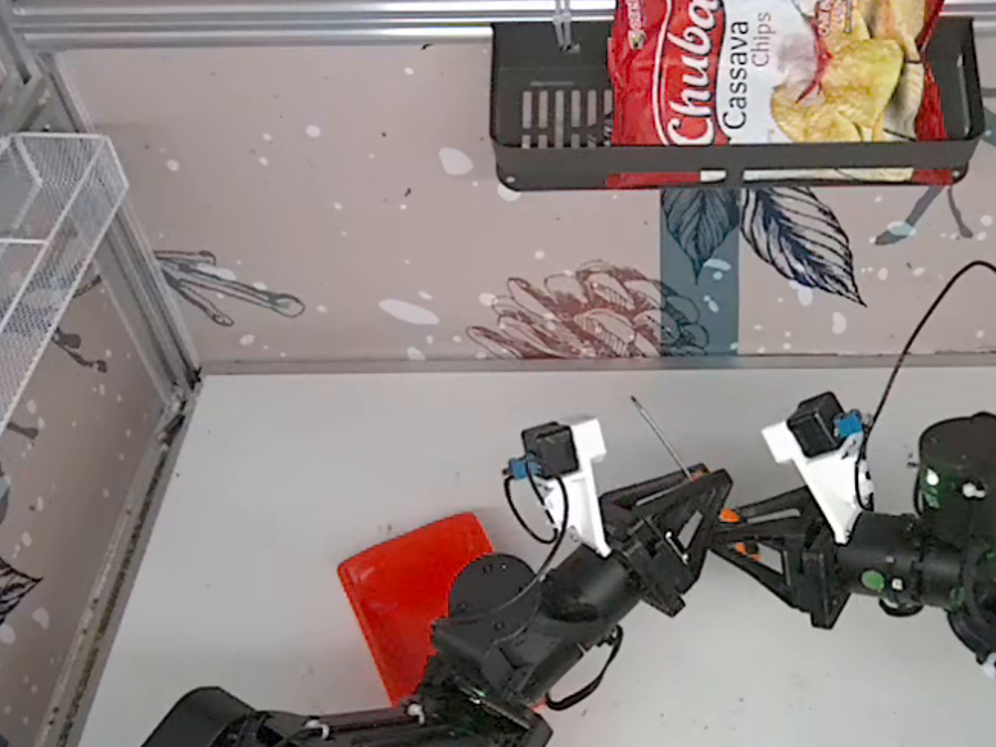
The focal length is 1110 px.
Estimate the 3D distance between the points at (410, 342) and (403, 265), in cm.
10.4
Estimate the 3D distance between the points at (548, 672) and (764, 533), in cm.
17.1
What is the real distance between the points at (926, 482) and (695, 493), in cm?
16.4
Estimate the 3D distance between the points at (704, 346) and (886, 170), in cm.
38.8
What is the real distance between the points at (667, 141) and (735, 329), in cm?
37.1
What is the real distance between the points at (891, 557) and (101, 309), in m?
0.87
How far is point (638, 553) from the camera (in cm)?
72.2
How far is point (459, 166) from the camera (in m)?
1.09
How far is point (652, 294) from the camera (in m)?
1.22
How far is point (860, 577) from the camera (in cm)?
72.9
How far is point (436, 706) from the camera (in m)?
0.72
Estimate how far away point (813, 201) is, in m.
1.14
